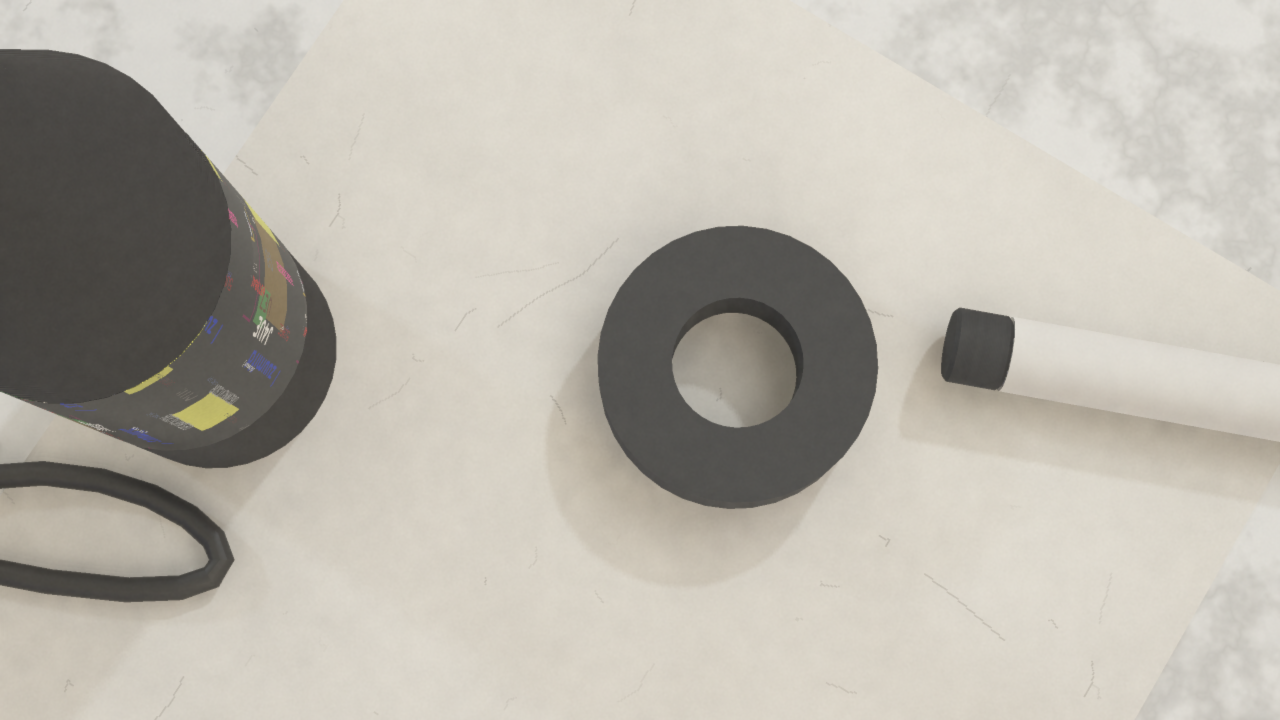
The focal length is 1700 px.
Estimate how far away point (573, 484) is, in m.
0.43
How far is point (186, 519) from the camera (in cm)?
41.8
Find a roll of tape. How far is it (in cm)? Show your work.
Pixel: (771, 295)
Edges: (737, 226), (737, 508)
Size in the image = 508 − 226 = 282 px
Physical size ≈ 6.9 cm
Depth = focal length × physical size ÷ size in the image = 1700 × 6.9 ÷ 282 = 41.6 cm
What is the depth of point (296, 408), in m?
0.41
